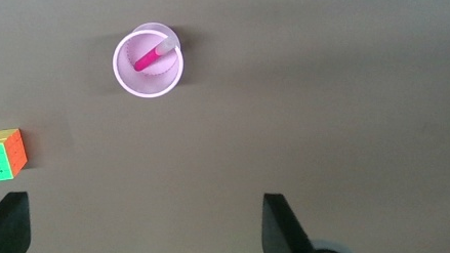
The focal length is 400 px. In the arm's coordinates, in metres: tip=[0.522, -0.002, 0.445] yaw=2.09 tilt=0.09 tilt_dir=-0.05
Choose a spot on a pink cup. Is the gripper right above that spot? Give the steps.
Pink cup: at (153, 82)
Spot straight below the gripper: (176, 71)
Offset right in the picture ~ -0.036 m
Offset up in the picture ~ -0.022 m
Picture right, in the arm's axes = (cos(yaw), sin(yaw)) = (cos(2.09), sin(2.09)) = (-0.496, 0.868)
Picture up, in the arm's axes = (-sin(yaw), cos(yaw)) = (-0.868, -0.496)
Move = offset right * picture right + offset up * picture up = -0.036 * (-0.496, 0.868) + (-0.022) * (-0.868, -0.496) = (0.037, -0.020) m
New position = tip + move = (0.522, -0.002) + (0.037, -0.020) = (0.559, -0.022) m
Distance to move = sqrt(0.037**2 + (-0.020)**2) = 0.042 m
Lined up (within 0.02 m)? 0.042 >= 0.02, so no
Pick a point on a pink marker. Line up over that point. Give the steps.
Pink marker: at (169, 43)
Spot straight below the gripper: (176, 71)
Offset right in the picture ~ -0.008 m
Offset up in the picture ~ 0.039 m
Picture right, in the arm's axes = (cos(yaw), sin(yaw)) = (cos(2.09), sin(2.09)) = (-0.496, 0.868)
Picture up, in the arm's axes = (-sin(yaw), cos(yaw)) = (-0.868, -0.496)
Move = offset right * picture right + offset up * picture up = -0.008 * (-0.496, 0.868) + 0.039 * (-0.868, -0.496) = (-0.030, -0.026) m
New position = tip + move = (0.522, -0.002) + (-0.030, -0.026) = (0.492, -0.028) m
Distance to move = sqrt((-0.030)**2 + (-0.026)**2) = 0.040 m
Lined up already (within 0.02 m)? 0.040 >= 0.02, so no
